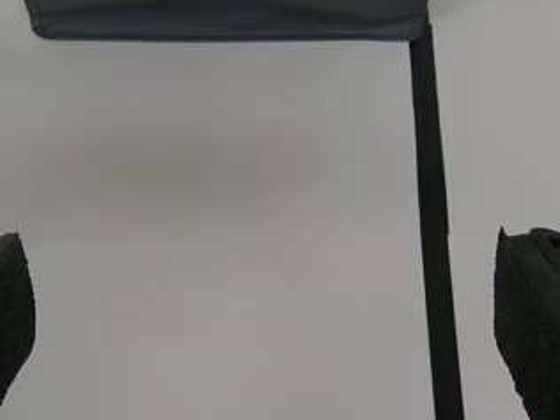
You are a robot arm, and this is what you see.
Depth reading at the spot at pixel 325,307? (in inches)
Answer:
17.4 inches.
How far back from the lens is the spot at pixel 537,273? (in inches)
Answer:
3.9 inches.
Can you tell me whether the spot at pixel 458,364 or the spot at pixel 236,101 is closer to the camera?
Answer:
The spot at pixel 458,364.
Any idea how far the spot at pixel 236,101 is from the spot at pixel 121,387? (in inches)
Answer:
8.4 inches.
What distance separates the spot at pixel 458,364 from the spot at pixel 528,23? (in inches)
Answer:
11.1 inches.
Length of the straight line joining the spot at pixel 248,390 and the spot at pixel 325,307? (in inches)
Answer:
2.8 inches.
